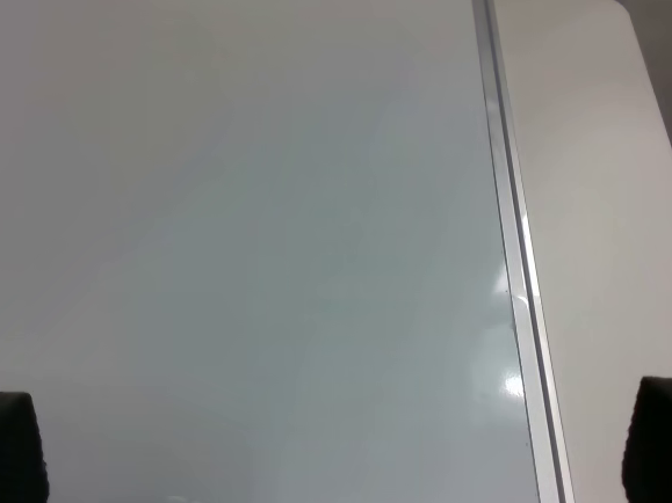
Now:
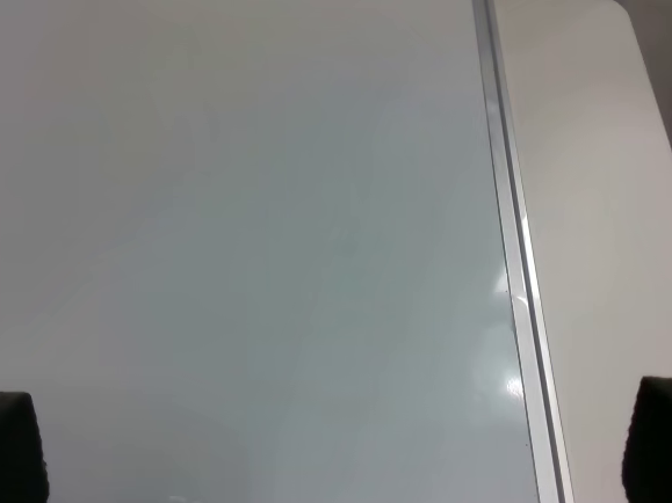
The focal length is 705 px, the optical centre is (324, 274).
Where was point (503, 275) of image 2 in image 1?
[503, 274]
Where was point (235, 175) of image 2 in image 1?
[234, 174]
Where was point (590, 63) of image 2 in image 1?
[589, 62]
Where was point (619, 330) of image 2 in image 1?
[619, 329]
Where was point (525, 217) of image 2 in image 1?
[525, 215]
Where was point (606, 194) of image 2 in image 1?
[606, 193]
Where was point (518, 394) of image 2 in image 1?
[518, 393]
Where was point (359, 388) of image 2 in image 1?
[358, 388]
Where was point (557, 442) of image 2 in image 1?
[558, 441]
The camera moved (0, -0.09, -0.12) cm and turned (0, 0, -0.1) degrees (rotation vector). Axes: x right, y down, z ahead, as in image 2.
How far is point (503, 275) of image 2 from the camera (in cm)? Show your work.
Match in image 1: (503, 274)
Lens distortion: small
With the camera's turn undone = (503, 274) rotated by (0, 0, 0.1) degrees = (503, 274)
Shift in y = 274 - 275 = -1 px, too small to triangulate
Depth by eye: about 46.2 cm
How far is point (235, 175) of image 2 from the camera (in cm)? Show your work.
Match in image 1: (234, 174)
Lens distortion: small
With the camera's turn undone = (234, 174) rotated by (0, 0, 0.1) degrees = (234, 174)
Shift in x = 234 - 235 = -1 px, too small to triangulate
Depth by eye: about 48.1 cm
